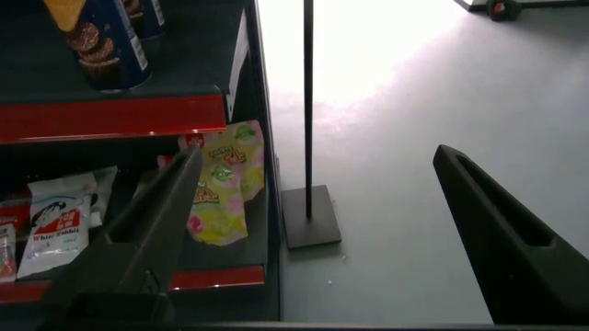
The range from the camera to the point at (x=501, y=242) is 8.1 centimeters.
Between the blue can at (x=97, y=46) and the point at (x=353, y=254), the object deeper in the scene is the point at (x=353, y=254).
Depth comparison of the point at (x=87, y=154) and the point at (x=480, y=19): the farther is the point at (x=480, y=19).
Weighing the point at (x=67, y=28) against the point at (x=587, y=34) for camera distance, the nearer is the point at (x=67, y=28).
